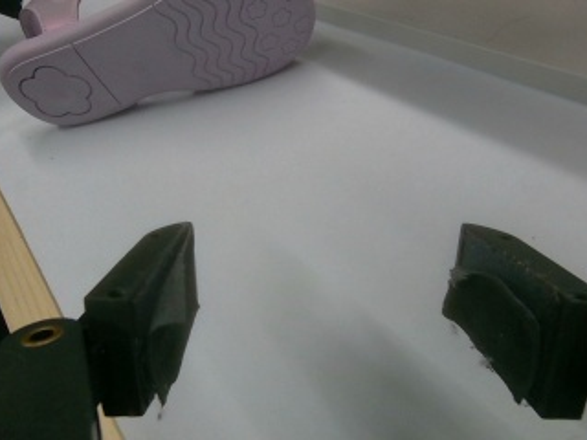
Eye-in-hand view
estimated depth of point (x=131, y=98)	9.2 inches
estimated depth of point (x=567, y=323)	2.6 inches
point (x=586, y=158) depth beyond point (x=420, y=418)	2.1 inches
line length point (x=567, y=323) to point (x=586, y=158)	5.5 inches
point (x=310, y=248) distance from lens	6.4 inches
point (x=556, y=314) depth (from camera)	2.6 inches
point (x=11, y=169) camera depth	9.0 inches
